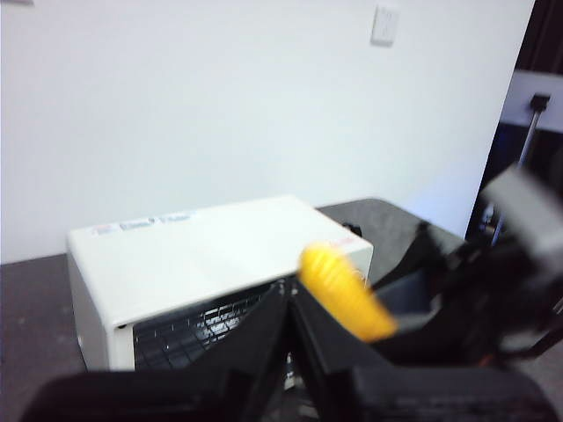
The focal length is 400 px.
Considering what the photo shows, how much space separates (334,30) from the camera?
932 mm

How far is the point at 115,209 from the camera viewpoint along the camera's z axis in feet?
2.725

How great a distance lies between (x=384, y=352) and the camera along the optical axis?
264 mm

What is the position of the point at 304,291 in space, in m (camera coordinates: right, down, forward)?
(0.005, 0.024, 0.118)

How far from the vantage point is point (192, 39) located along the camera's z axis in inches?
30.35

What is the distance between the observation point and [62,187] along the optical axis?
757mm

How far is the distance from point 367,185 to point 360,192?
3.2 cm

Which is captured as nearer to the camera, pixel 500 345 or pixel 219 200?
pixel 500 345

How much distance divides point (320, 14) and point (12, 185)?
2.333 feet

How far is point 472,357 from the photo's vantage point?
0.261 meters

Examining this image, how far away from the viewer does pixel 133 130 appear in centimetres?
78.2

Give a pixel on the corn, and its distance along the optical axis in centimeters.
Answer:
(346, 292), 26.0 centimeters

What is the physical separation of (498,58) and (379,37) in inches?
21.38

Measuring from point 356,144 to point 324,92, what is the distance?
0.200 m

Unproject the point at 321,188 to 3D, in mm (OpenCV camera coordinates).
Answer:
(94, -65, 1119)

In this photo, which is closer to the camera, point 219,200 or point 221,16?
point 221,16

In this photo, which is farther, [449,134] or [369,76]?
[449,134]

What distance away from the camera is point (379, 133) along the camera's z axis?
115.1cm
